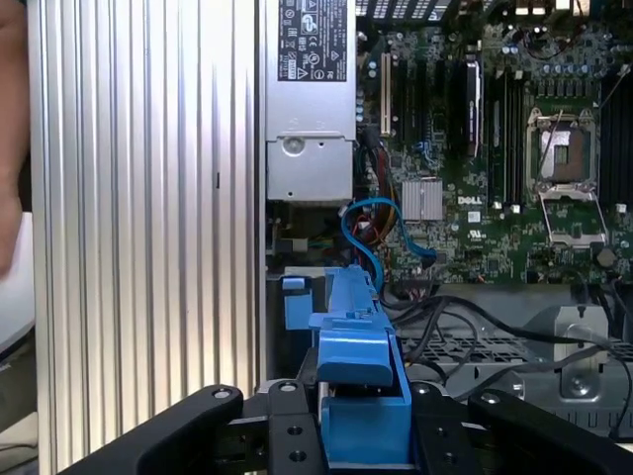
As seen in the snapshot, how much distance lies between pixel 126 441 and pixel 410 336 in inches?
15.15

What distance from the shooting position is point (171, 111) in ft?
1.45

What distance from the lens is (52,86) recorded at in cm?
43.9

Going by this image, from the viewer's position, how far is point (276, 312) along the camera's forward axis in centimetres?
31.5

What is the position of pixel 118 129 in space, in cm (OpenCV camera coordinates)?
(-22.3, -12.8, 43.8)

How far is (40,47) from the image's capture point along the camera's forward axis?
440 mm

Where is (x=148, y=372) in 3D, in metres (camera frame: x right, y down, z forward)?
(-0.191, 0.149, 0.446)

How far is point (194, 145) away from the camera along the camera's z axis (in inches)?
17.44

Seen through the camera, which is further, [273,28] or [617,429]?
[617,429]

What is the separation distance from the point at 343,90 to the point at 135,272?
0.31 m

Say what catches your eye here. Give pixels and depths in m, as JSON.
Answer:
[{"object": "blue carrier", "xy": [355, 361], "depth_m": 0.110}]

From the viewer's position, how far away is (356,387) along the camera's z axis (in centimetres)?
11.5

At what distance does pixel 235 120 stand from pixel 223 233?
5.08 inches

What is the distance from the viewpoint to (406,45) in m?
0.42

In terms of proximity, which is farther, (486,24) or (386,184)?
(486,24)

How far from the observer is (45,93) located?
0.44 metres

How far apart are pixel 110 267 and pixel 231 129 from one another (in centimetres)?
20.9
